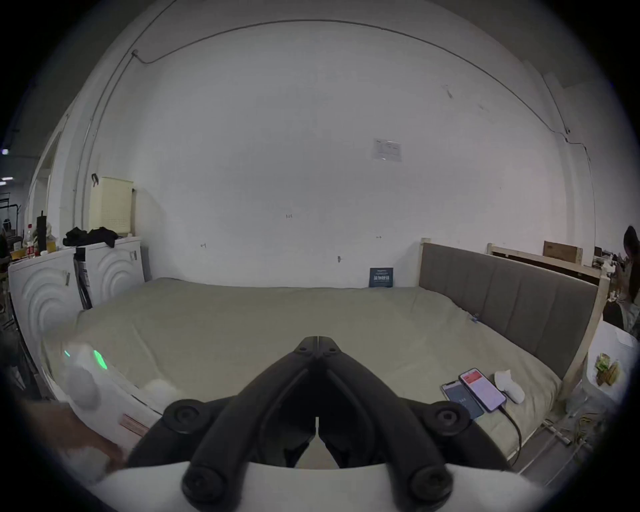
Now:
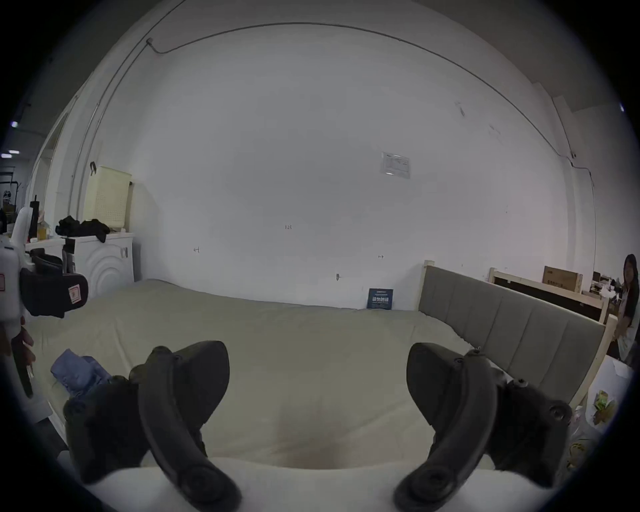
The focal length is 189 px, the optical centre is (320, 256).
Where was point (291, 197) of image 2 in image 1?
[289, 188]
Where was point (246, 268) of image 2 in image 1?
[252, 258]
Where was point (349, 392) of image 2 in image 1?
[355, 357]
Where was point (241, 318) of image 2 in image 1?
[251, 303]
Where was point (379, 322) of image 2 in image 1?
[381, 298]
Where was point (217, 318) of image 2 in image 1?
[228, 305]
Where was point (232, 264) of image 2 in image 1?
[239, 256]
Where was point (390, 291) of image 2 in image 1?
[390, 269]
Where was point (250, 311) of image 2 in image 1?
[259, 296]
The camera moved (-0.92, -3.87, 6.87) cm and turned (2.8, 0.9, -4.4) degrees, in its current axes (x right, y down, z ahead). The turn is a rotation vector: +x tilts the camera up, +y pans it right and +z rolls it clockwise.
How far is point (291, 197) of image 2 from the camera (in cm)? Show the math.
Same point in image 1: (289, 188)
Lens distortion: small
Without the rotation = (289, 188) rotated by (-2.8, -0.9, 4.4) degrees = (291, 196)
Parallax in y = 196 − 197 = -1 px, too small to triangulate
Depth by eye ≈ 111.6 cm
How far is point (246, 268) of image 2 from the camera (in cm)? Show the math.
Same point in image 1: (252, 258)
Lens distortion: small
Without the rotation = (252, 258) rotated by (-2.8, -0.9, 4.4) degrees = (248, 262)
Parallax in y = 262 − 268 = -6 px, too small to triangulate
Depth by eye ≈ 114.1 cm
